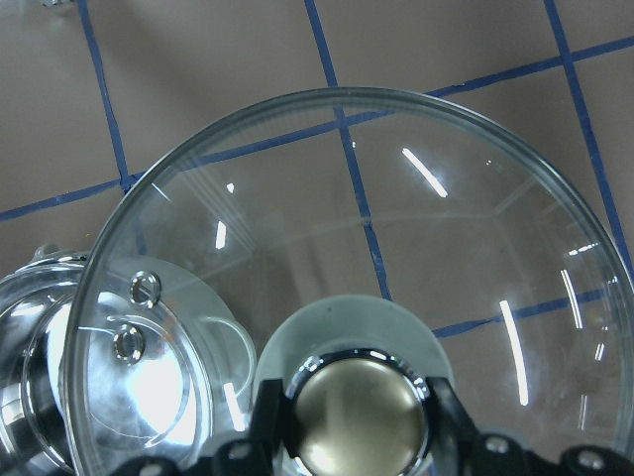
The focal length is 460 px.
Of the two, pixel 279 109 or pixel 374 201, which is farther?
pixel 374 201

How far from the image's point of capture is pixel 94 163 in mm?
498

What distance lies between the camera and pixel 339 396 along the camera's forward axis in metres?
0.14

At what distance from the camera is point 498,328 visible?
1.514ft

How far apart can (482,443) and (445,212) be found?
346 mm

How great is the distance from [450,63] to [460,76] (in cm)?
1.7

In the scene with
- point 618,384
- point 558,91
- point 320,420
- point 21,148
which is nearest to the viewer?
point 320,420

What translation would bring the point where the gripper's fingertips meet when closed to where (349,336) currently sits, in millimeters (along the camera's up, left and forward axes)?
(23, 1, 0)

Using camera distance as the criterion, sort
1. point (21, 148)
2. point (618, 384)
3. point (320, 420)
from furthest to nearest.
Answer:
point (21, 148) > point (618, 384) > point (320, 420)

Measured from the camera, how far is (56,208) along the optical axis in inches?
19.71

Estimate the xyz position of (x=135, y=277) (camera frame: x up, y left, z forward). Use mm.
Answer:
(-18, 86, 217)

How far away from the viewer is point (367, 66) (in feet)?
1.57

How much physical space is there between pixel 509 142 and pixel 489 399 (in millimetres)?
342

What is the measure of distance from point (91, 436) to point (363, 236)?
324mm

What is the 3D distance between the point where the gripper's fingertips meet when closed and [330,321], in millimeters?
29

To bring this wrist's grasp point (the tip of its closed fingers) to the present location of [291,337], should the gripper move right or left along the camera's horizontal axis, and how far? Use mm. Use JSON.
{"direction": "left", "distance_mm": 21}

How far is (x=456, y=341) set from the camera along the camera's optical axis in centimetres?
46.5

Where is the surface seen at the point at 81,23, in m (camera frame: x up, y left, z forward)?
(0.235, 0.260, 0.503)

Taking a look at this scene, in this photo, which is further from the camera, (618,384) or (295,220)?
(295,220)

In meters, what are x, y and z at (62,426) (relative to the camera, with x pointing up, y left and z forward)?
(-0.183, 0.248, 0.444)

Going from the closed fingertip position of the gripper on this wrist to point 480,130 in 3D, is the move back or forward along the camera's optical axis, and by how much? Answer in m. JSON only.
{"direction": "forward", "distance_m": 0.033}

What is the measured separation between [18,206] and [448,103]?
49.4 cm

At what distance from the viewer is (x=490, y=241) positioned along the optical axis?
41.6cm

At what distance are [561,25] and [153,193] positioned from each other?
45.2 cm

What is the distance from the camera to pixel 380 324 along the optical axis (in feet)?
0.53

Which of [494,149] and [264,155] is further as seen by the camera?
[264,155]

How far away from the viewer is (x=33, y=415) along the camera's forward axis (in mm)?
436
